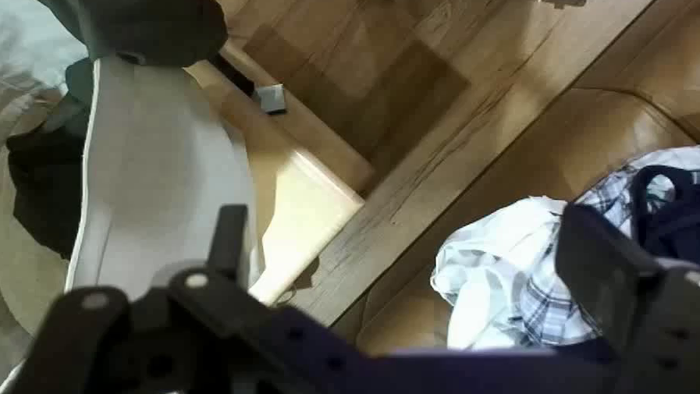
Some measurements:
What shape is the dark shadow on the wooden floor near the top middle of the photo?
Roughly rectangular
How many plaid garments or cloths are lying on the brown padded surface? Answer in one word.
One
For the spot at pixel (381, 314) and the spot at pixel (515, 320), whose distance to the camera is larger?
The spot at pixel (381, 314), by depth.
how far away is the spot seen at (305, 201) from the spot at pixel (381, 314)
About 0.265 metres, straight-line.
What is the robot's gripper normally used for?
Grasping and holding objects
